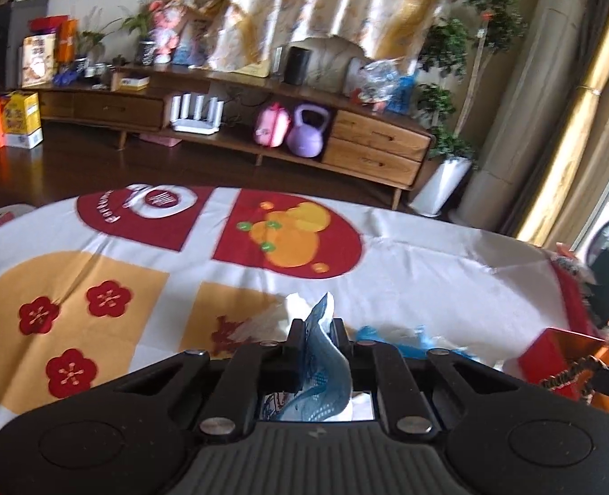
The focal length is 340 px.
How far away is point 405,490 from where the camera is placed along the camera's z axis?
4.2 cm

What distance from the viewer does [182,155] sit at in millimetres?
1736

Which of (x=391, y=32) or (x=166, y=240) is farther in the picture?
(x=391, y=32)

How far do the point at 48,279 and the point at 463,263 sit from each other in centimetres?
64.7

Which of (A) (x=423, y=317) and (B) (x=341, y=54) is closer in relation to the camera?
(A) (x=423, y=317)

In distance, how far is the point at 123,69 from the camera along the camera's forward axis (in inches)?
54.39

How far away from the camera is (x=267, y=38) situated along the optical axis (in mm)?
1474

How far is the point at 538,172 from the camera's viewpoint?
1472 mm

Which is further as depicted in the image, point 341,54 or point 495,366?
point 341,54

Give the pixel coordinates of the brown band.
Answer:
(566, 379)

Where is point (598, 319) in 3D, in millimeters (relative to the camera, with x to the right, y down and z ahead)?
(668, 166, 532)

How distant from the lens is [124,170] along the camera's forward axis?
4.869 ft

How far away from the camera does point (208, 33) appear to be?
1477 mm

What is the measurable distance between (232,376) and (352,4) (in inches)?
73.12

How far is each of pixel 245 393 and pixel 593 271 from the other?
0.819 metres

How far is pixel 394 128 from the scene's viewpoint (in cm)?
157.6

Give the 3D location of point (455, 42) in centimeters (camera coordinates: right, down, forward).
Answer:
(75.2, -104.0, 133.9)

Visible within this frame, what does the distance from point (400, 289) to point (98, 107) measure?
1801 mm
